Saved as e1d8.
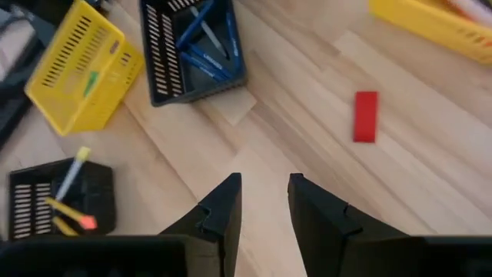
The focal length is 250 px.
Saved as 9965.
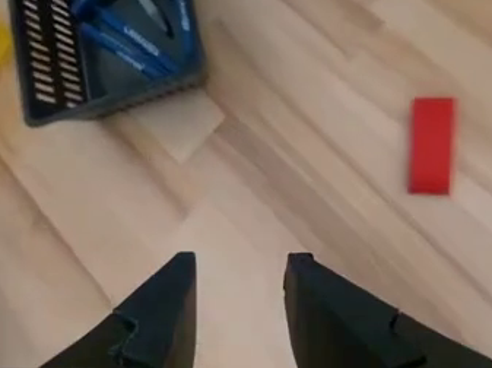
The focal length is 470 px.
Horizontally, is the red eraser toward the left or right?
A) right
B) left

A) right

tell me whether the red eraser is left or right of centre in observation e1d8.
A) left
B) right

B) right

